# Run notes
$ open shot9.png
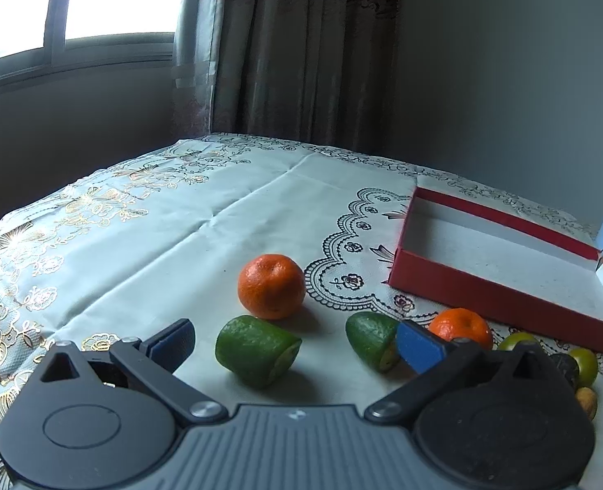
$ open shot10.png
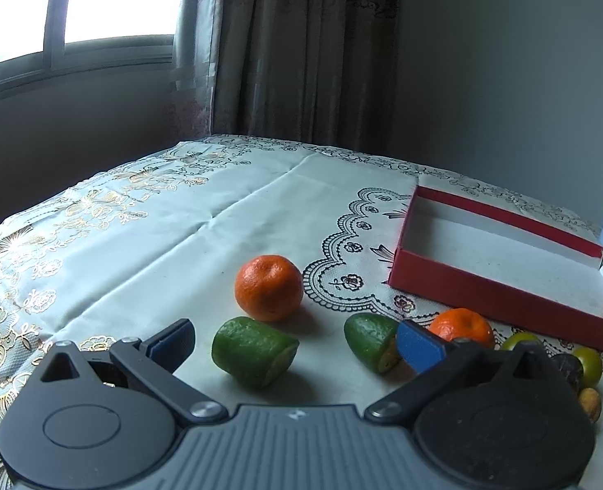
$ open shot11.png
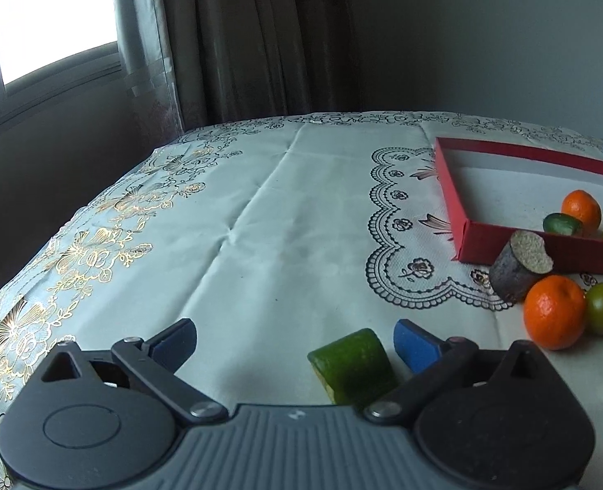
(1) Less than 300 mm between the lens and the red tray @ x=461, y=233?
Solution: Yes.
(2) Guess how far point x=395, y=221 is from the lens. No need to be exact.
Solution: ~248 mm.
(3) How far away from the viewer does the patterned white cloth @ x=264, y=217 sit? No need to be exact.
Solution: ~274 mm.
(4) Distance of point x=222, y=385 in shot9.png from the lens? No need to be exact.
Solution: ~147 mm.
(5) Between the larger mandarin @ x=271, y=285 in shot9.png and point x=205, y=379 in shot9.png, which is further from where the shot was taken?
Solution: The larger mandarin @ x=271, y=285 in shot9.png.
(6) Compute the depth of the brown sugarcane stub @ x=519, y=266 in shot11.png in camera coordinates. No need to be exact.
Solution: ~146 mm.
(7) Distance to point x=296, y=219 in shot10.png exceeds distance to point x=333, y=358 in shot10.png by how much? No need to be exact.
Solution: ~155 mm.
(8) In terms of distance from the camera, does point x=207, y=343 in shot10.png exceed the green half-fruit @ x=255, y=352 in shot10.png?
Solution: Yes.
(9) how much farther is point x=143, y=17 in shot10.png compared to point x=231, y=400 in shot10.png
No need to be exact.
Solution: ~469 mm.
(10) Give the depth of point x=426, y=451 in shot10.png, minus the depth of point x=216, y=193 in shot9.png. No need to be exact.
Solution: -322 mm.
